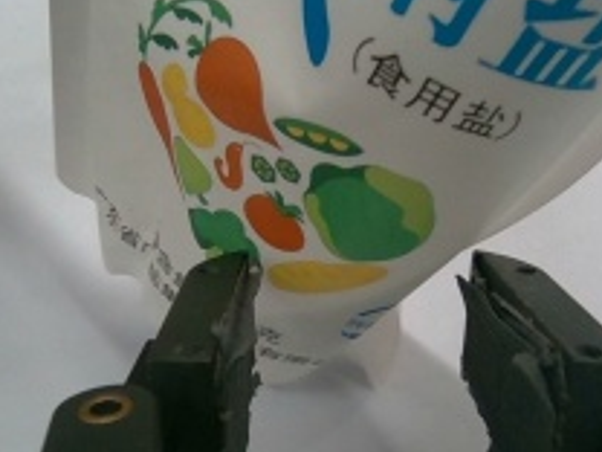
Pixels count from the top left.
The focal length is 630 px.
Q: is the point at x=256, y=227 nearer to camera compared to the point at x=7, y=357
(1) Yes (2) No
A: (1)
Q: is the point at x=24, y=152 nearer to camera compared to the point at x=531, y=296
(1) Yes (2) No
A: (2)
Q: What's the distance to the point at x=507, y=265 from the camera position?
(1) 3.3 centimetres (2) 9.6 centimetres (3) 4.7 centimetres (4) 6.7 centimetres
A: (2)
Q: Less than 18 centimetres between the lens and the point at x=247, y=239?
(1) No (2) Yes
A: (2)
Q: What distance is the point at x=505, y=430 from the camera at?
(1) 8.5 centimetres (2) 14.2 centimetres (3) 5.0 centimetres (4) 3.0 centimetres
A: (1)
